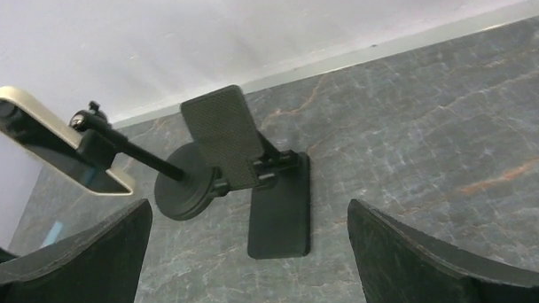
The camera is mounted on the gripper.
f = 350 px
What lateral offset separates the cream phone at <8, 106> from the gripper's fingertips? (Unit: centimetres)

Left 19.0 cm

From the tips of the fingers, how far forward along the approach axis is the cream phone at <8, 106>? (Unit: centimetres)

12.8 cm

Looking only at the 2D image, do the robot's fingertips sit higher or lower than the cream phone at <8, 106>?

Lower

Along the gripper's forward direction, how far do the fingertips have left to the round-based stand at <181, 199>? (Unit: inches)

6.8 in

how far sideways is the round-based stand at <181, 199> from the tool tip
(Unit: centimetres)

Left 9.0 cm

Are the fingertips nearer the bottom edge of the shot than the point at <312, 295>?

No

